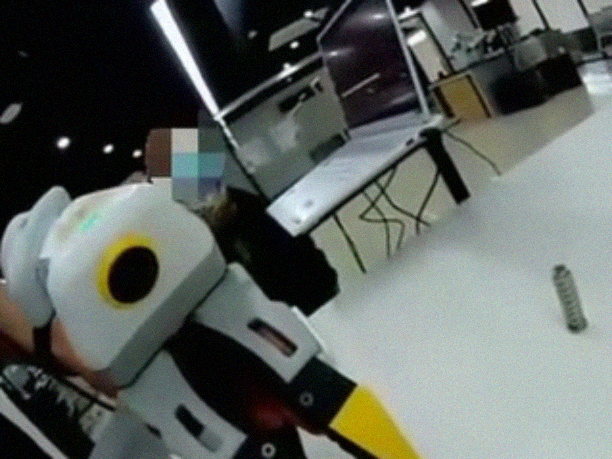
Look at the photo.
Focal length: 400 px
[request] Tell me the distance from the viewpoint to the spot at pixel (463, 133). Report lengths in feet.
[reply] 15.3 feet.
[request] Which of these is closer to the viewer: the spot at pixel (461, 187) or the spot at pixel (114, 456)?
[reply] The spot at pixel (114, 456).
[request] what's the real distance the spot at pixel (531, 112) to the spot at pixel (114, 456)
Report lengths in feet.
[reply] 15.9 feet.
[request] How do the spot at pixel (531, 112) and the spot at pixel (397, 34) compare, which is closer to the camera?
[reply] The spot at pixel (397, 34).
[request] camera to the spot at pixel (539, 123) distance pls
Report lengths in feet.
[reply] 11.3 feet.
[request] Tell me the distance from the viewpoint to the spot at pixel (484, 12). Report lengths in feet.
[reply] 14.2 feet.
